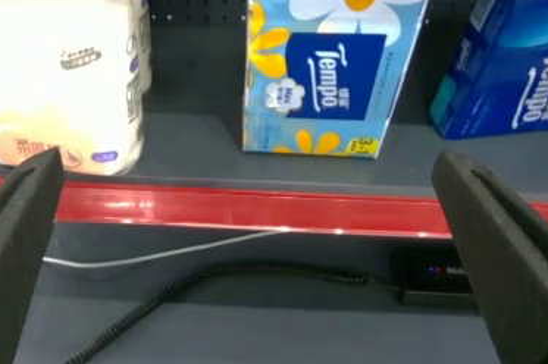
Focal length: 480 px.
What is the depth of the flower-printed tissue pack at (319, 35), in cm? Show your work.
True span ≈ 13.2 cm
Opposite edges: (249, 33), (416, 38)
Apparent span = √((416 − 249)² + (38 − 33)²) = 167 px
Distance from the camera = focal length × true span ÷ apparent span = 480 × 13.2 ÷ 167 = 37.9 cm
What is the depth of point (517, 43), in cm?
41.7
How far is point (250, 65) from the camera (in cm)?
40.7
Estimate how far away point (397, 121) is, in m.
0.52
